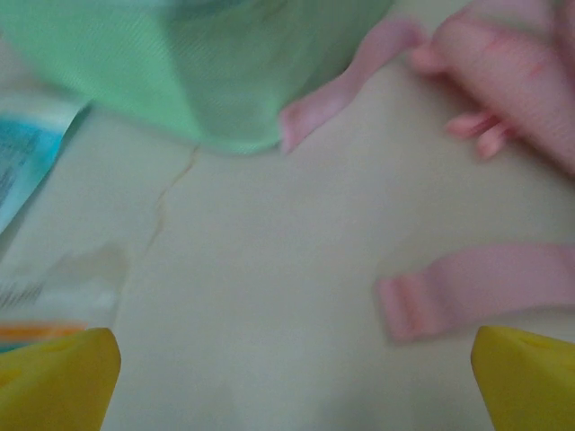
Find a loose pink strap and give the pixel. Not visible? Then just say NOT_FOUND.
x=476, y=292

